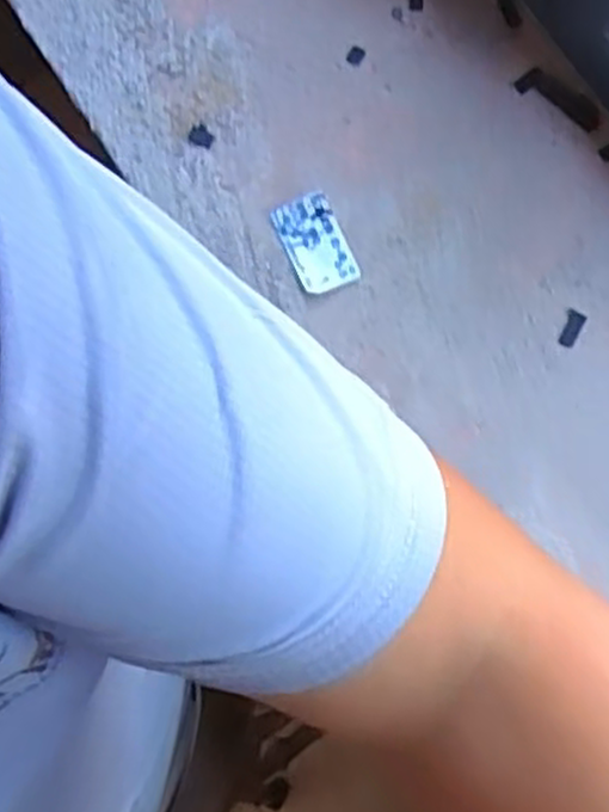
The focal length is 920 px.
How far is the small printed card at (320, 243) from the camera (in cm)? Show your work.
Opposite edges: (294, 200), (336, 290)
Physical size ≈ 5.1 cm
Size in pixels = sqrt((336 - 294)^2 + (290 - 200)^2) = 99 px
Distance = focal length * physical size / size in pixels = 920 * 5.1 / 99 = 47.4 cm
